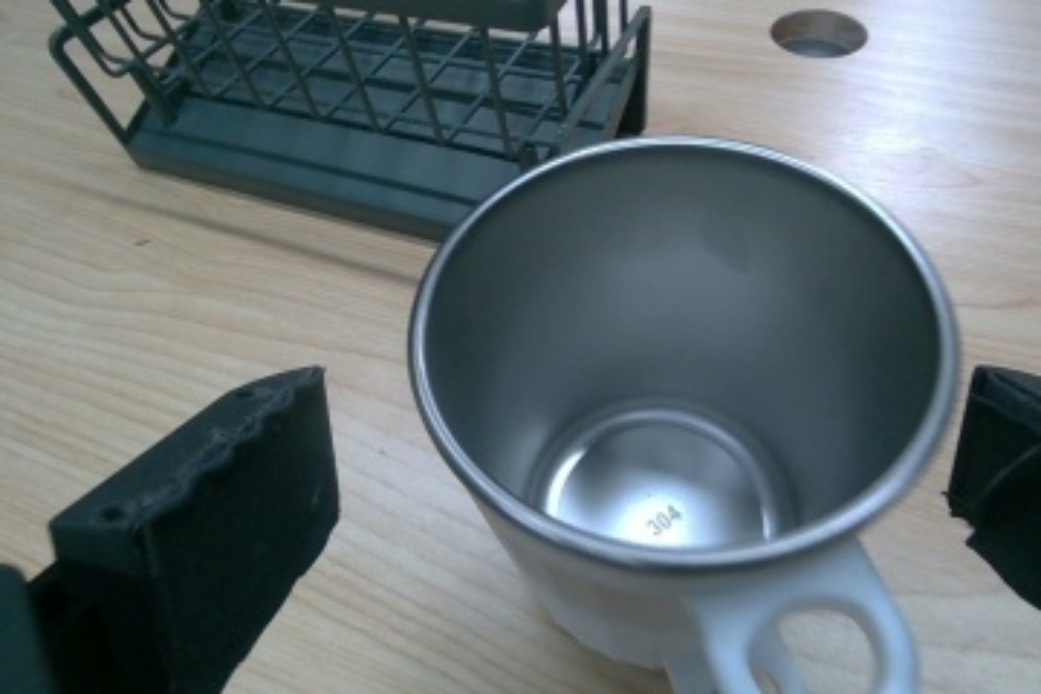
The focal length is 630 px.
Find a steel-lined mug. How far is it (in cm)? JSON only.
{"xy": [686, 391], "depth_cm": 14.5}
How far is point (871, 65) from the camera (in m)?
0.305
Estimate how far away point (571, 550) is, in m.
0.074
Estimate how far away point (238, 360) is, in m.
0.227
